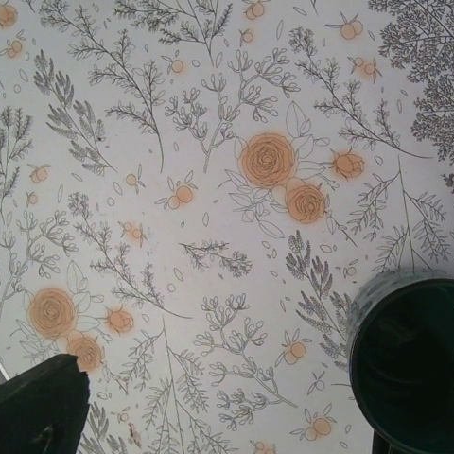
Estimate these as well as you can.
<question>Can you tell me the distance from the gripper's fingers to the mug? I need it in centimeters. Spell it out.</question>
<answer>Twenty-one centimetres</answer>
